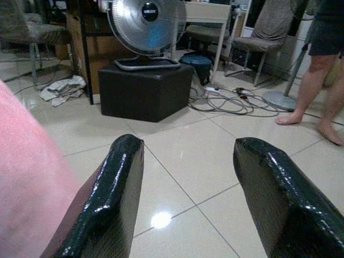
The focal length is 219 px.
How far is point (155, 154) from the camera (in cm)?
105.0
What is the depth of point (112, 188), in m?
0.061
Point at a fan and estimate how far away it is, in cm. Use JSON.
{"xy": [146, 24], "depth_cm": 116.4}
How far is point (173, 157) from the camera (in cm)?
104.3
